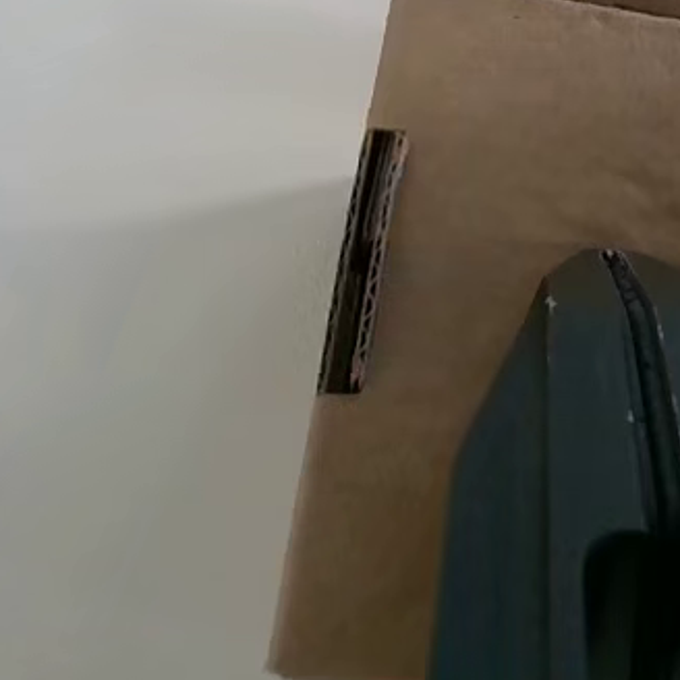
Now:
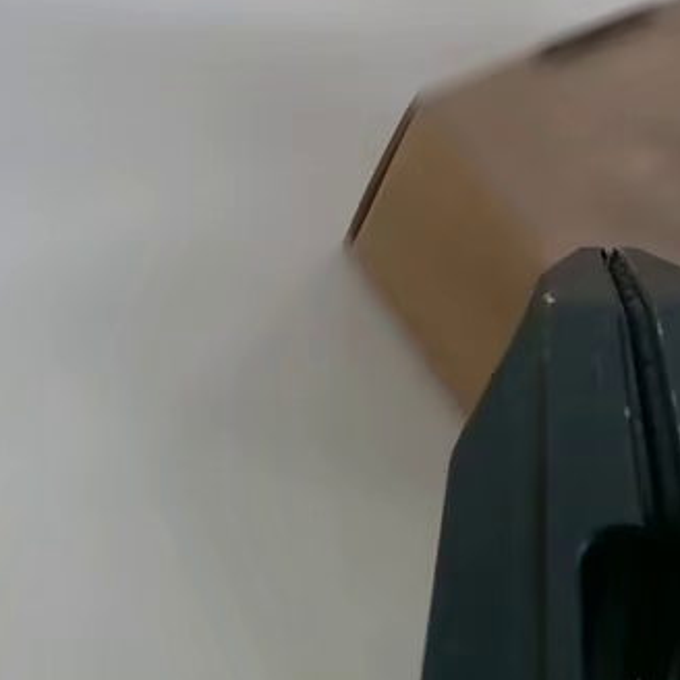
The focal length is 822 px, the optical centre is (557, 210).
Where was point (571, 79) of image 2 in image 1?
moved
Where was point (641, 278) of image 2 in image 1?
on the gripper
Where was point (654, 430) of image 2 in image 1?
on the gripper
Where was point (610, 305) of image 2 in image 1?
on the gripper
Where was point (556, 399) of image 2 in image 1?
on the gripper
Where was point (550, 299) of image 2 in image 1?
on the gripper
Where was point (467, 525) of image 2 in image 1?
on the gripper
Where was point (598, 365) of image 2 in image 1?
on the gripper
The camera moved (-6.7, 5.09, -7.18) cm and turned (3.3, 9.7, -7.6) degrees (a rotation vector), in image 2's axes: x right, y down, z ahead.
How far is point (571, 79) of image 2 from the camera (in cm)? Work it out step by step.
Match in image 1: it moved, so can't triangulate
Depth by eye ≈ 14.8 cm
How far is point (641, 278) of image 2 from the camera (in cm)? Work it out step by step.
Match in image 1: it moves with the camera, so can't triangulate
Depth by eye ≈ 7.8 cm
